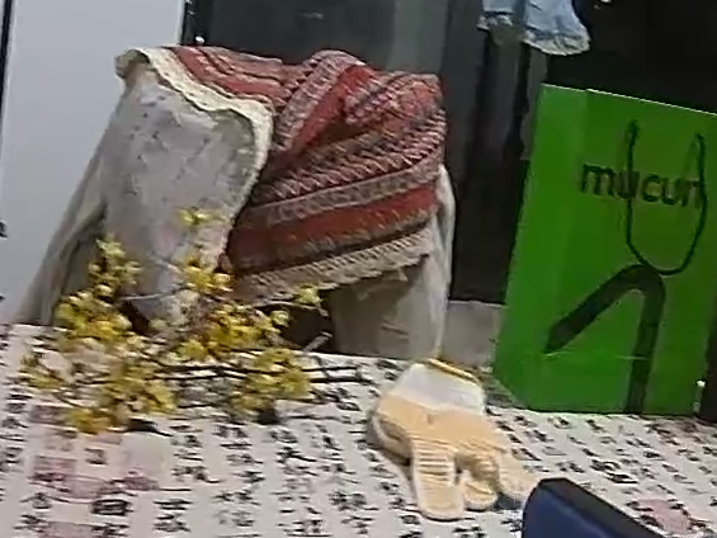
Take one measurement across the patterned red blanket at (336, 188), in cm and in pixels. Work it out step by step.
Physical span ≈ 31.3 cm
Edge pixels: (305, 62), (358, 278)
Apparent span = √((358 - 305)² + (278 - 62)²) = 222 px
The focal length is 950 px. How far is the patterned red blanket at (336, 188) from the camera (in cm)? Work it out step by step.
Distance = focal length × physical span / apparent span = 950 × 31.3 / 222 = 133.9 cm
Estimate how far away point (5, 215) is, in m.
2.021
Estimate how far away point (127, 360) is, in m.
0.657
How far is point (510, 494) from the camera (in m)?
0.582
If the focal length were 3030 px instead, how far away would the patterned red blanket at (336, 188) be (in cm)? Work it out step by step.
Distance = focal length × physical span / apparent span = 3030 × 31.3 / 222 = 427.2 cm
